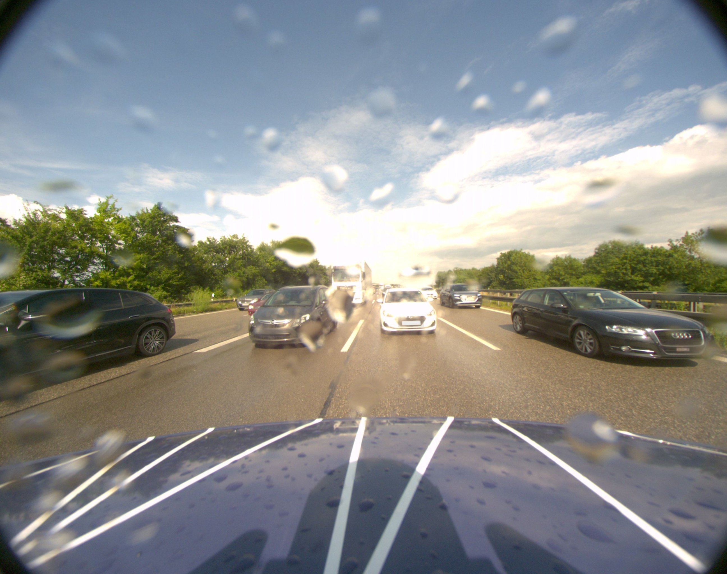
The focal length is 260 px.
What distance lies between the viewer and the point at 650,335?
4.66 m

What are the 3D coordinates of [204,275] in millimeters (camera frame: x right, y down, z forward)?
(-17308, -1572, 27544)

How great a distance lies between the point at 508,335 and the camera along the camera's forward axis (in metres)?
8.09

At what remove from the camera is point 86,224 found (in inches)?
640

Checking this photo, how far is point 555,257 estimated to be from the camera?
48359 mm

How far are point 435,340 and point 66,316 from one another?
8347 millimetres

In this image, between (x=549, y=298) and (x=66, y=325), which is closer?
(x=66, y=325)

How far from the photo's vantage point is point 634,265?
106 ft

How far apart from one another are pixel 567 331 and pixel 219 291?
92.0ft

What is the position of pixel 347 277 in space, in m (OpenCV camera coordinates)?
(-1.50, -1.12, 22.57)

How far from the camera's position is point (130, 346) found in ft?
18.3

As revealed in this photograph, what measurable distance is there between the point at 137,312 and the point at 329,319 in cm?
493

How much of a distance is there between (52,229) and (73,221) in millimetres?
3437

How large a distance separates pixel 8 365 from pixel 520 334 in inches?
433

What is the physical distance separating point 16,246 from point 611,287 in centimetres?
5677

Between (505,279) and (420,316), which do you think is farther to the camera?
(505,279)

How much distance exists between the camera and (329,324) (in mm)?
8728

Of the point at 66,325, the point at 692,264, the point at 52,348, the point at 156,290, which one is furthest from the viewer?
the point at 692,264

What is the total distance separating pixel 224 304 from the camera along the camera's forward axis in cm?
2267

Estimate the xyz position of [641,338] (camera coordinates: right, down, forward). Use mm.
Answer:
(5047, 899, 4669)

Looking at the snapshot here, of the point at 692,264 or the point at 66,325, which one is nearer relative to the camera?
the point at 66,325

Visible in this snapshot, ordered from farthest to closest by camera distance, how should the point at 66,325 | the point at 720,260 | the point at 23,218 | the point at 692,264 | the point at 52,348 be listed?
the point at 692,264
the point at 720,260
the point at 23,218
the point at 66,325
the point at 52,348

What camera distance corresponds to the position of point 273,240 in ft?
146
